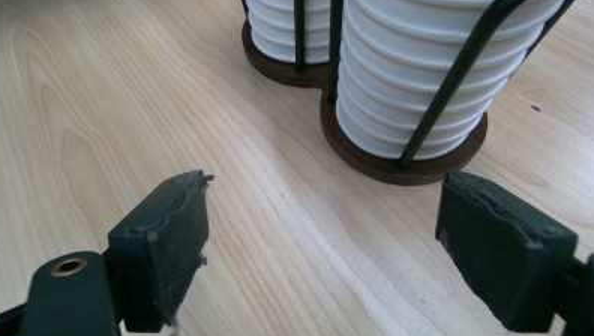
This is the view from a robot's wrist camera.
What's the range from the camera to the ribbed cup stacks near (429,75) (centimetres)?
13.5 centimetres from the camera.
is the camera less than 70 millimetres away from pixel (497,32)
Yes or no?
No
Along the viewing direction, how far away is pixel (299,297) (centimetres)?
Around 16.8 centimetres.
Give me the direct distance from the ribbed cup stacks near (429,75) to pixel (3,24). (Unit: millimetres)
It comes to 379 millimetres.
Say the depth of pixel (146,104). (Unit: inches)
Roughly 9.6 inches.
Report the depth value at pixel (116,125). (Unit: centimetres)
That's 23.4 centimetres.
